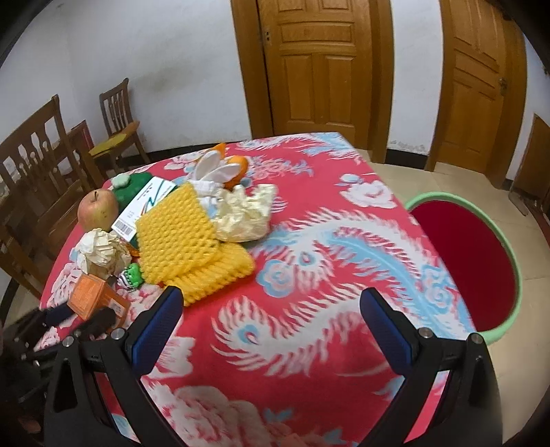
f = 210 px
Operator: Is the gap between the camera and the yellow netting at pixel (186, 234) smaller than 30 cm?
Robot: Yes
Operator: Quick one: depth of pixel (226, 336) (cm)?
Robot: Approximately 14.7 cm
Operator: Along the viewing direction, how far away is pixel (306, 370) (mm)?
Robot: Approximately 122 mm
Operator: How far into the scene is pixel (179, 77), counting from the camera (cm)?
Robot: Approximately 118.1 cm
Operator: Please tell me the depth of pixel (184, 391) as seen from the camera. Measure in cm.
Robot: Approximately 11.3 cm
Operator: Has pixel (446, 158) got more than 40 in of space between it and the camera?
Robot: Yes
